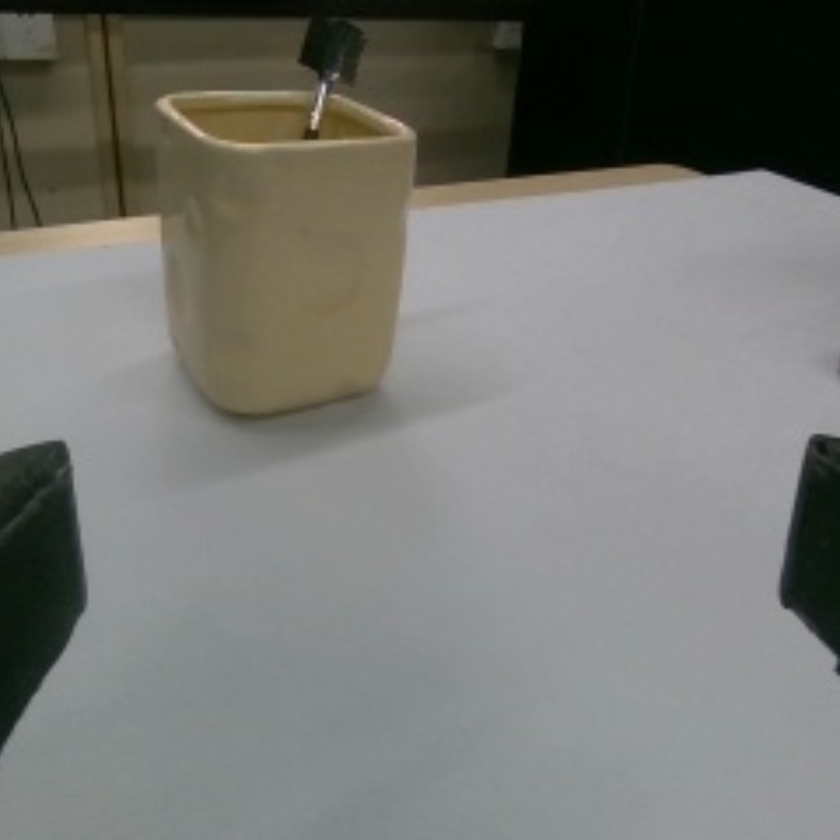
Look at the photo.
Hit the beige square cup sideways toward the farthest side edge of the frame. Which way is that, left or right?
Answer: right
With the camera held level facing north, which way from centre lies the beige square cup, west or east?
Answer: west
